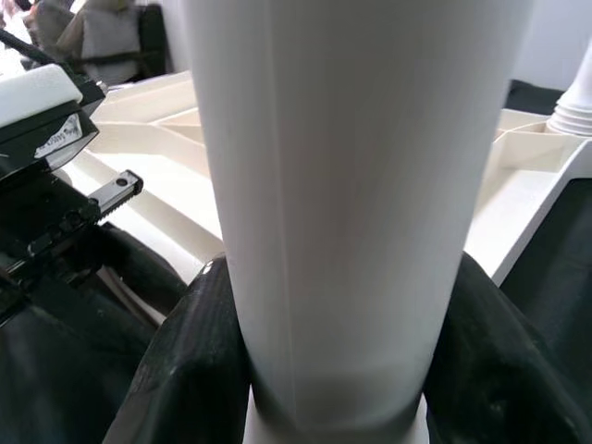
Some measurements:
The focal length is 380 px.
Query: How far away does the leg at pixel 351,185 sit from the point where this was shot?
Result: 5.1cm
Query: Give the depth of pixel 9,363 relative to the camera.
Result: 16.9cm
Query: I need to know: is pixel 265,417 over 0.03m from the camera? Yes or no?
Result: yes
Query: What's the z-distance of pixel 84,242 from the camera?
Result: 16.7cm
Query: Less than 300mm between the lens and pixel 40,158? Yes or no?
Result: yes
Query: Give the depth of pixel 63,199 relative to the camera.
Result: 15.6cm
